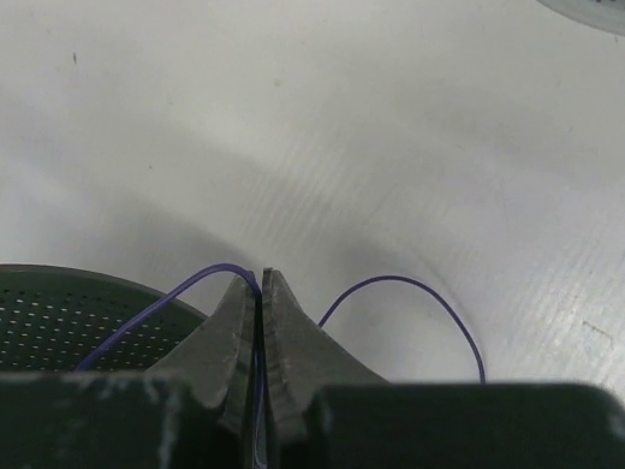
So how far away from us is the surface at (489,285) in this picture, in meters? 0.220 meters.
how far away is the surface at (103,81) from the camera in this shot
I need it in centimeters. 28.6 centimeters.
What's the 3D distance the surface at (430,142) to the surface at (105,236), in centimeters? 18.1 centimeters.
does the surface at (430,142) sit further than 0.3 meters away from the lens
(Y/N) N.
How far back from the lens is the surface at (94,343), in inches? 6.8 inches.
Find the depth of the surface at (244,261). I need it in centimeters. 25.5 centimeters.
